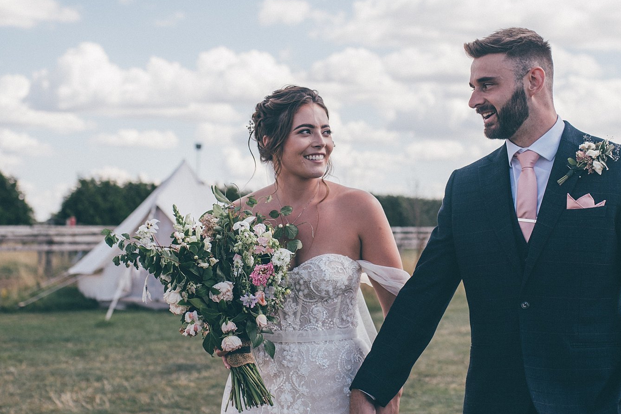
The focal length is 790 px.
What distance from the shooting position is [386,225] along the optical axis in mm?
3745

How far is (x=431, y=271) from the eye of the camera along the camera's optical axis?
315 centimetres

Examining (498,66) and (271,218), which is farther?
(271,218)

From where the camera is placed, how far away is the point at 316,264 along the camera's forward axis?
3.53 metres

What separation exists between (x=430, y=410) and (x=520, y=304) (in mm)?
5377

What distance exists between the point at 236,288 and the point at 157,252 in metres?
0.36

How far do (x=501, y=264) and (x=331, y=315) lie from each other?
1011 mm

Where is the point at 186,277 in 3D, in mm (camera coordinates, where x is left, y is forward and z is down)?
(519, 3340, 295)

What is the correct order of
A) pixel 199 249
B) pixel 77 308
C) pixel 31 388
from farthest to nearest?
pixel 77 308 > pixel 31 388 > pixel 199 249

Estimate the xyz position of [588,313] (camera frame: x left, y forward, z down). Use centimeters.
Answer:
(-94, 272, 36)

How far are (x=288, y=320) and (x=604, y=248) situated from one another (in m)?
1.46

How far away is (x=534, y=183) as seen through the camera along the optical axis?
9.58 ft

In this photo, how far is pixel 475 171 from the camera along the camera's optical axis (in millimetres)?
3062

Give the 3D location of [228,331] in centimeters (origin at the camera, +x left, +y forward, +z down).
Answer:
(34, 327, 51)

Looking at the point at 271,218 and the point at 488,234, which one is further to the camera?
the point at 271,218

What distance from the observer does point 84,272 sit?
53.2ft

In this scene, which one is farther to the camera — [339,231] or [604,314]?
[339,231]

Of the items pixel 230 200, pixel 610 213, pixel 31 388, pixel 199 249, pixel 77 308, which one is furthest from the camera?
pixel 77 308

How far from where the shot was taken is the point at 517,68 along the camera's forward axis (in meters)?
2.84

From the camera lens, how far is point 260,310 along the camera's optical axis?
3.35 meters

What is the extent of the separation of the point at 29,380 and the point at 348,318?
6.86m

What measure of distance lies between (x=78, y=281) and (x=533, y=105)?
15226 mm

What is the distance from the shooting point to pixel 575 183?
2.80 metres
